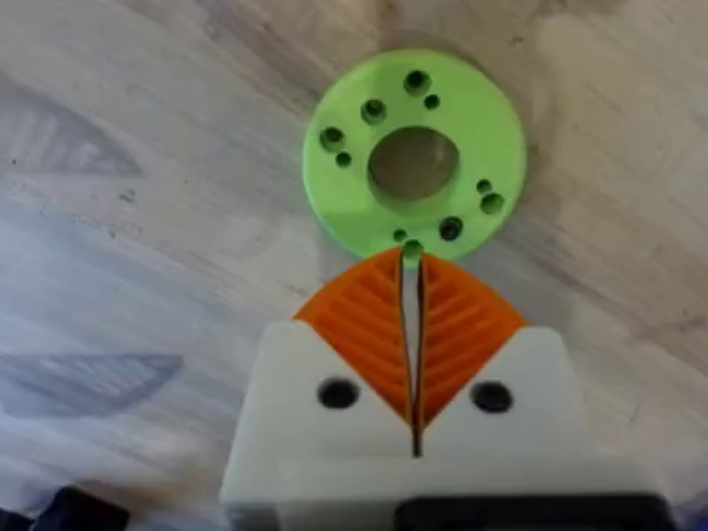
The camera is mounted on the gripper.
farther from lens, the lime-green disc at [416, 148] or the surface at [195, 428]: surface at [195, 428]
